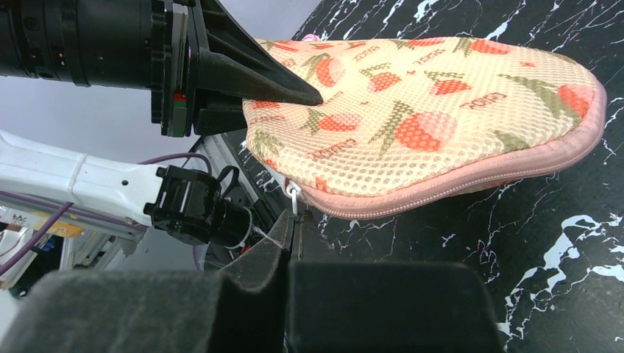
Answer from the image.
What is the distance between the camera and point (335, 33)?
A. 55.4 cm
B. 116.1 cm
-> A
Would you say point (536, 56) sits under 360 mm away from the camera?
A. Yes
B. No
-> A
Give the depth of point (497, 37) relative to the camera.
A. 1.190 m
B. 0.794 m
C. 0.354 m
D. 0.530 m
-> C
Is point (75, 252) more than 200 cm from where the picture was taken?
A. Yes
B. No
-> B
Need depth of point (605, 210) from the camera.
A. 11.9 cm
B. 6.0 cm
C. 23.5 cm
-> C
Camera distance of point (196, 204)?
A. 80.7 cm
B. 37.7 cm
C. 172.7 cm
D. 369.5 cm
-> B
